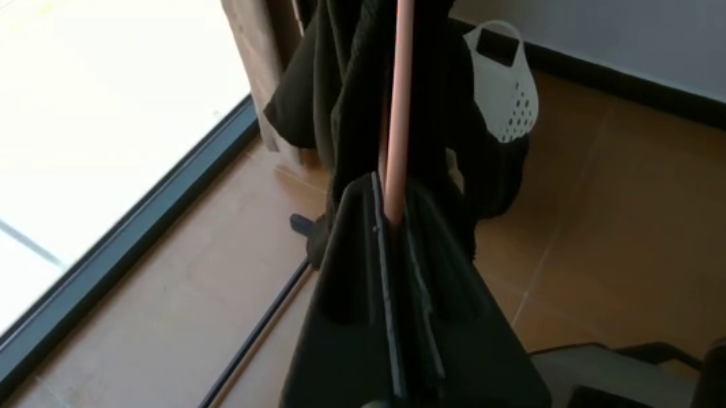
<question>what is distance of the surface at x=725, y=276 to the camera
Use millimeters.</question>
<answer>1144 mm.</answer>
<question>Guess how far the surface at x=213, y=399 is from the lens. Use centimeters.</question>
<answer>103.6 cm.</answer>
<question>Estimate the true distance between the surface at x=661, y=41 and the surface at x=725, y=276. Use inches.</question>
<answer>28.7 in.</answer>
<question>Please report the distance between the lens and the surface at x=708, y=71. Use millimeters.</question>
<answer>1365 mm.</answer>
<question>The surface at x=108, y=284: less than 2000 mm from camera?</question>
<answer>Yes.</answer>
